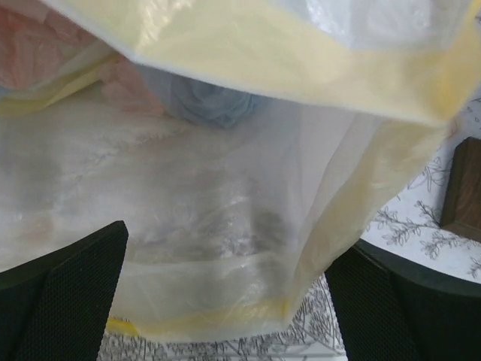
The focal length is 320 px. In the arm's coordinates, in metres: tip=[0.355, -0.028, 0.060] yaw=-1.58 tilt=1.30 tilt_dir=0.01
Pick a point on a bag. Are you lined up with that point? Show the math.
Bag: pixel (245, 201)
Going straight down, the gripper lands at: (223, 224)
Error right in the image ≈ 0.011 m
Error up in the image ≈ 0.030 m
Image right, in the arm's axes = (cos(yaw), sin(yaw)) = (cos(-1.58), sin(-1.58)) = (-0.009, -1.000)
Image up, in the arm's axes = (-sin(yaw), cos(yaw)) = (1.000, -0.009)
Move = error right × image right + error up × image up = 0.011 × (-0.009, -1.000) + 0.030 × (1.000, -0.009) = (0.030, -0.011) m
Goal = tip + move = (0.355, -0.028) + (0.030, -0.011) = (0.385, -0.039) m
Length of the move = √(0.030² + (-0.011)²) = 0.032 m
Lined up (within 0.02 m)? 0.032 ≥ 0.02, so no
